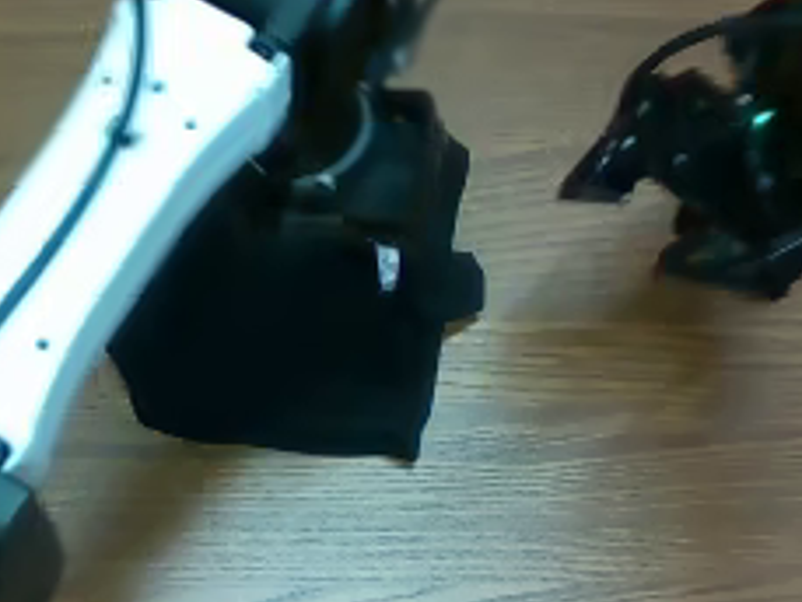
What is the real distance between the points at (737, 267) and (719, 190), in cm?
5.2
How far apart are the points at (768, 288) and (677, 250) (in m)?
0.076
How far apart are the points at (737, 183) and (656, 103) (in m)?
0.066
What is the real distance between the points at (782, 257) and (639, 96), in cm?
10.5
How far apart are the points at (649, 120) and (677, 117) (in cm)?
2.1
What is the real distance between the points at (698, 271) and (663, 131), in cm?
10.9
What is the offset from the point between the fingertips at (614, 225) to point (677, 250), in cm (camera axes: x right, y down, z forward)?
3.5, 1.3, 0.2
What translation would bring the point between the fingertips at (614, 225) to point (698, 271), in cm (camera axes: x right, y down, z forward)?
3.8, 2.6, -2.4
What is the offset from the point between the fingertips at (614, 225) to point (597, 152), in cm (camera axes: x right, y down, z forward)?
-1.9, -3.5, -3.9
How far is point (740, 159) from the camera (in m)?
0.743
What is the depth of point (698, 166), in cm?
76.5
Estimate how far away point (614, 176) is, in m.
0.777
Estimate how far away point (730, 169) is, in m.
0.749
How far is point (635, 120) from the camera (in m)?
0.780
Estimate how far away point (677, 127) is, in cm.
76.4
